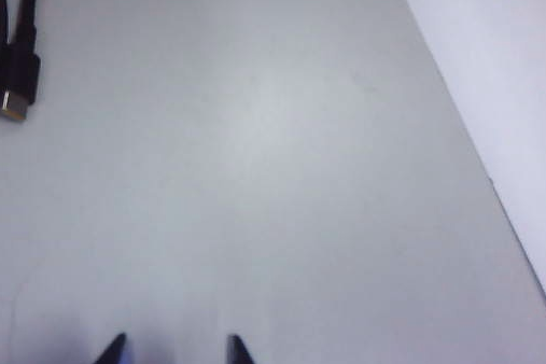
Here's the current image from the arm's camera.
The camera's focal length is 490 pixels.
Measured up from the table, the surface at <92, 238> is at 0.0 cm.
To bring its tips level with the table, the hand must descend 3.4 cm.
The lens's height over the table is 13.5 cm.
